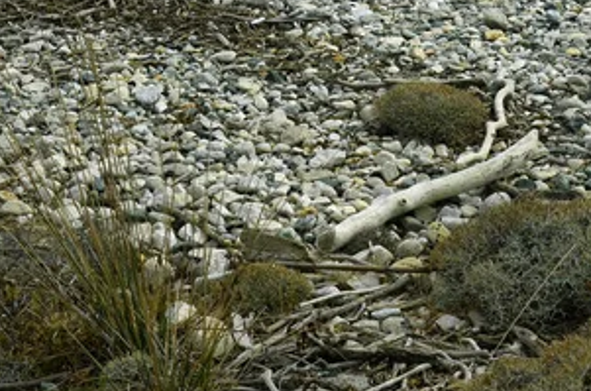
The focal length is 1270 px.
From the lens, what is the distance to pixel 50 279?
5545mm

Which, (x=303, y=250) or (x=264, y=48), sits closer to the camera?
(x=303, y=250)

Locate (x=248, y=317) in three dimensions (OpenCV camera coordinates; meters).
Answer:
(-0.23, 0.60, 6.29)

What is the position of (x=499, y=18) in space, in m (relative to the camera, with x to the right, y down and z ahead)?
(1.97, -1.71, 12.10)

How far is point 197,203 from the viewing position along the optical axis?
318 inches

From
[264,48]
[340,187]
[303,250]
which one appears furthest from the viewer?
[264,48]

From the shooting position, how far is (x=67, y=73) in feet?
34.8

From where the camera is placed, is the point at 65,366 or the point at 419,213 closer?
the point at 65,366

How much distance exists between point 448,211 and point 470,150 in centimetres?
110

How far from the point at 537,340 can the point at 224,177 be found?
328 cm

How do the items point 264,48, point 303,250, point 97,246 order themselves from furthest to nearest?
point 264,48
point 303,250
point 97,246

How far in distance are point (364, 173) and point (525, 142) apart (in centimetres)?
116

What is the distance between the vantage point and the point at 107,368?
5.20 meters

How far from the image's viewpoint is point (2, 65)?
416 inches

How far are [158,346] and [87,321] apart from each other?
0.44m

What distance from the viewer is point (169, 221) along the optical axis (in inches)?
295

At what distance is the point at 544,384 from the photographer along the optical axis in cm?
478

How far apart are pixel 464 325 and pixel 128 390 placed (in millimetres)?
1919

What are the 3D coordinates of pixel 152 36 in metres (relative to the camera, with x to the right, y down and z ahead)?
(-1.30, -1.45, 11.63)

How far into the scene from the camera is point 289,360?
5782 millimetres

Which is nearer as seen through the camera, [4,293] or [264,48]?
[4,293]

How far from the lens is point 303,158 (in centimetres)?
906

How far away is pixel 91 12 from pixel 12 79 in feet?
6.58
